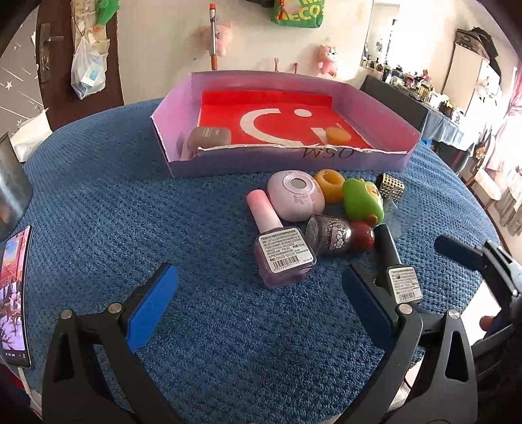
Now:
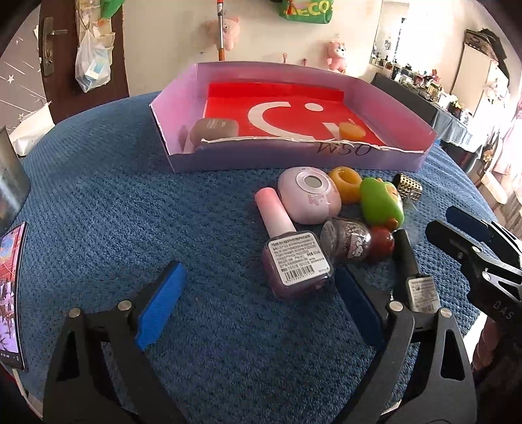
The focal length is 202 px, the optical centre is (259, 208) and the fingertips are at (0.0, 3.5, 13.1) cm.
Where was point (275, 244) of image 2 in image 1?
[264, 238]
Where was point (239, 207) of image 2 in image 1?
[233, 208]
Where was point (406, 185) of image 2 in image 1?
[388, 184]
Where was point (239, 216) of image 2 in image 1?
[233, 216]
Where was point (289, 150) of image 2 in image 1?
[277, 155]
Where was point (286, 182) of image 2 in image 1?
[275, 184]
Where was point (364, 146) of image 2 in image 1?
[347, 150]
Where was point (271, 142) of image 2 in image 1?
[260, 149]
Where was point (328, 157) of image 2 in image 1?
[314, 160]
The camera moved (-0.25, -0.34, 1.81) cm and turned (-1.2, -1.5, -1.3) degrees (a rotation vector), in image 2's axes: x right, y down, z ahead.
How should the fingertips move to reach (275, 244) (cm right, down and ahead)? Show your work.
Same point in image 1: (264, 238)
Lens distortion: small
Corrected for the turn = (264, 238) rotated by (1.2, 1.5, 1.3) degrees = (269, 234)
Shift in y = 234 − 244 = -10 px
Pixels from centre = 234 − 208 = 26 px
Depth = (focal length × move down − pixels from centre × move ahead) / shift = (202 × (-0.34) − 26 × 1.81) / (-10) = (-68.68 − 47.06) / (-10) = -115.74 / (-10) = 11.6 cm
Right of the camera = (x − centre x) × depth / focal length = (275 − 259) × 11.6 / 202 = 0.9 cm
Down from the camera = (y − centre y) × depth / focal length = (244 − 208) × 11.6 / 202 = 2.1 cm
From the fingertips = (right, down, depth) − fingertips = (0.9, 2.1, 11.6) − (0.0, 3.5, 13.1) = (0.9, -1.4, -1.5) cm
Between the fingers? maybe
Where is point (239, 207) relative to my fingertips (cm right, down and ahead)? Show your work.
Same point in image 1: (233, 208)
Lens distortion: small
Corrected for the turn = (233, 208) rotated by (1.2, 1.5, 1.3) degrees = (238, 203)
Shift in y = 203 − 207 = -4 px, too small to triangulate
Estimated depth ≈ 15.3 cm
Right of the camera = (x − centre x) × depth / focal length = (239 − 259) × 15.3 / 202 = -1.5 cm
Down from the camera = (y − centre y) × depth / focal length = (207 − 208) × 15.3 / 202 = -0.1 cm
From the fingertips = (right, down, depth) − fingertips = (-1.5, -0.1, 15.3) − (0.0, 3.5, 13.1) = (-1.5, -3.6, 2.2) cm
Between the fingers? no
